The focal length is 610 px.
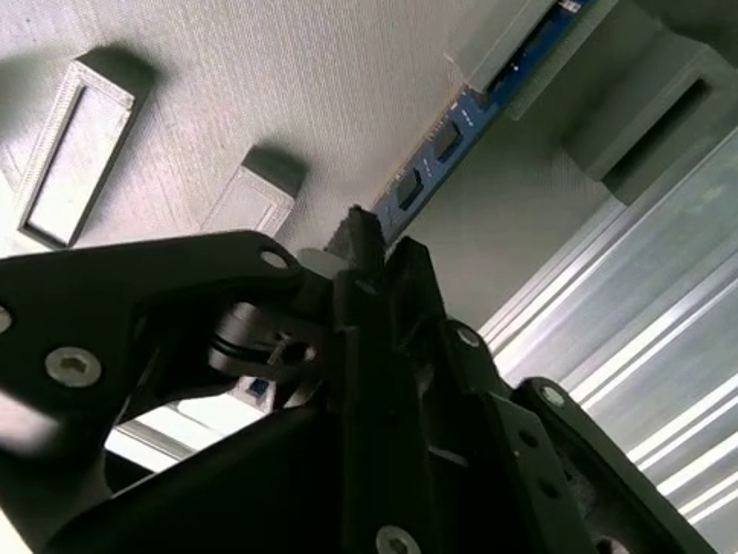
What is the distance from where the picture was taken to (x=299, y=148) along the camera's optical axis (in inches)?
6.56

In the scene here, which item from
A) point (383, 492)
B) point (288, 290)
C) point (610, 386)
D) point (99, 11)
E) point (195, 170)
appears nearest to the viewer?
point (383, 492)

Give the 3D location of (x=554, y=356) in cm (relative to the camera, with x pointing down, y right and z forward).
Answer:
(2.7, 6.3, 20.7)

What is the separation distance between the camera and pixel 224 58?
0.505ft

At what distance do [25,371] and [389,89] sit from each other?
0.386 feet

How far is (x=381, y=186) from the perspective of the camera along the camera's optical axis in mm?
170

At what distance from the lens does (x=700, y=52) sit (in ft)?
0.434

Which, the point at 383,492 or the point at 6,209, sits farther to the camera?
the point at 6,209

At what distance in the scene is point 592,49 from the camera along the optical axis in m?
0.154

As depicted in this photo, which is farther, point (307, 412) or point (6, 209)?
point (6, 209)

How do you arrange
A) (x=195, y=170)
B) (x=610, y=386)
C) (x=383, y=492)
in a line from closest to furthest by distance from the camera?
1. (x=383, y=492)
2. (x=195, y=170)
3. (x=610, y=386)

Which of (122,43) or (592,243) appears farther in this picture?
(592,243)

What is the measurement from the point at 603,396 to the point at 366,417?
0.158 metres

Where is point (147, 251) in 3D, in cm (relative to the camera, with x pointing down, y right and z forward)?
(-0.4, -3.7, 10.0)

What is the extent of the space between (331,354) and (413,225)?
0.085 meters

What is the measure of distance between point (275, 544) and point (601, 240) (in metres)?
0.148

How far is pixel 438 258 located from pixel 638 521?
100mm

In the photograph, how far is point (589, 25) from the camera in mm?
129

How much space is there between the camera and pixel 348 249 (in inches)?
5.59

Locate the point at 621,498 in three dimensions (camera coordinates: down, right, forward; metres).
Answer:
(0.037, 0.042, 0.102)

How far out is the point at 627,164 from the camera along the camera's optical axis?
0.148 metres

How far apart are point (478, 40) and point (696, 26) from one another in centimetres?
5.7

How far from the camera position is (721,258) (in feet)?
0.622
